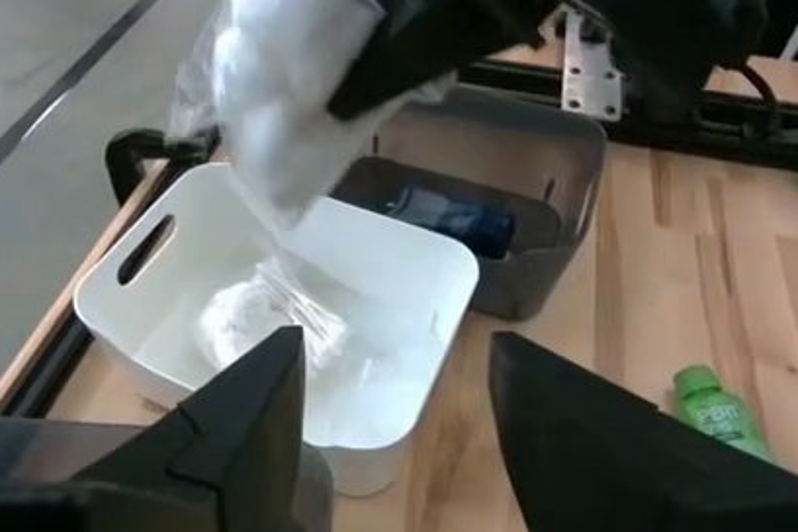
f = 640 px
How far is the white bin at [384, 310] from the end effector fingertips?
Estimated at 10.4 inches.

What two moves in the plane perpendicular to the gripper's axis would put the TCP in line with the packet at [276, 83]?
Move 1.3 inches to the left and 1.3 inches up.

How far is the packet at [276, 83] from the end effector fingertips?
Estimated at 5.9 inches.

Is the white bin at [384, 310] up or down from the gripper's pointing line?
Move the gripper down.

